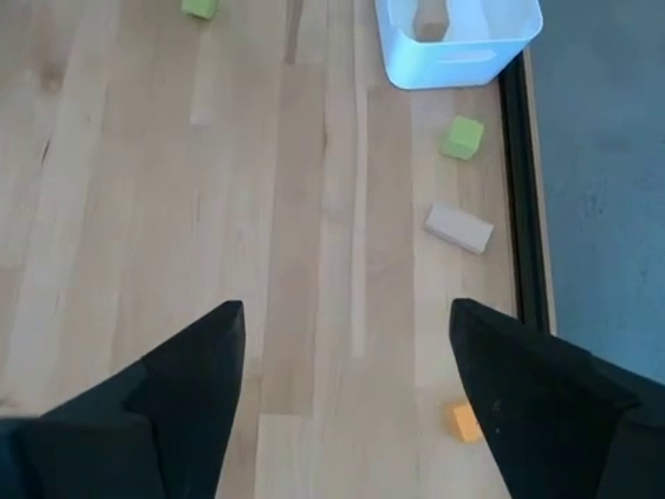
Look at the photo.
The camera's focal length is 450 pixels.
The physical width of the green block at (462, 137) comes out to 37 mm.
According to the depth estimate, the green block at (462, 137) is 448 mm from the camera.
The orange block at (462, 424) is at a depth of 388 mm.
